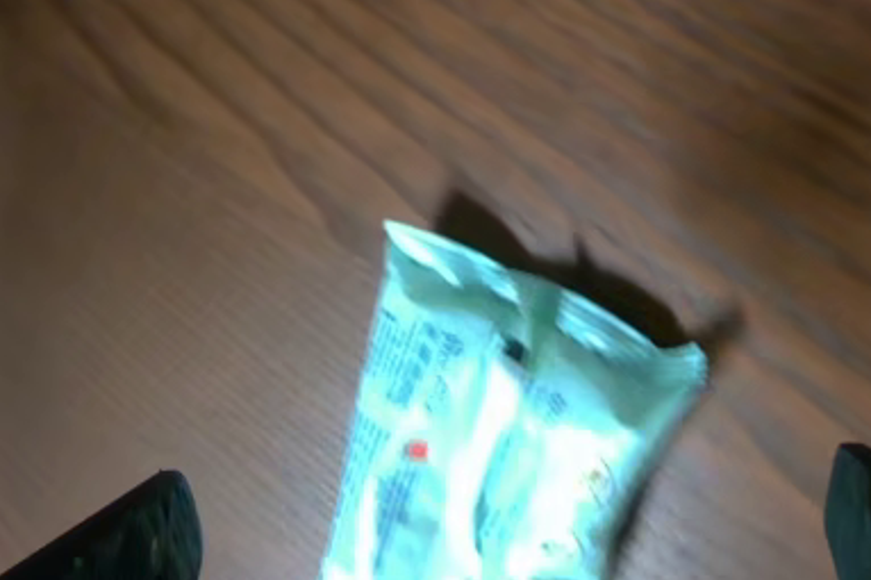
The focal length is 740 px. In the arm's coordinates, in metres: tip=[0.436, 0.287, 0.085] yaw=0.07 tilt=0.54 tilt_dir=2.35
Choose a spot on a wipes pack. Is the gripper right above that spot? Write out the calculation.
Wipes pack: pixel (524, 401)
Where the gripper would land: (608, 409)
Offset right in the picture: about -0.018 m
Offset up in the picture: about 0.000 m
Picture right, in the arm's axes = (cos(yaw), sin(yaw)) = (cos(0.07), sin(0.07)) = (0.998, 0.070)
Picture up, in the arm's axes = (-sin(yaw), cos(yaw)) = (-0.070, 0.998)
Move = offset right * picture right + offset up * picture up = -0.018 * (0.998, 0.070) + 0.000 * (-0.070, 0.998) = (-0.018, -0.001) m
Goal = tip + move = (0.436, 0.287) + (-0.018, -0.001) = (0.418, 0.286) m
Length of the move = sqrt((-0.018)^2 + (-0.001)^2) = 0.018 m
Lined up (within 0.02 m)? 0.018 < 0.02, so yes
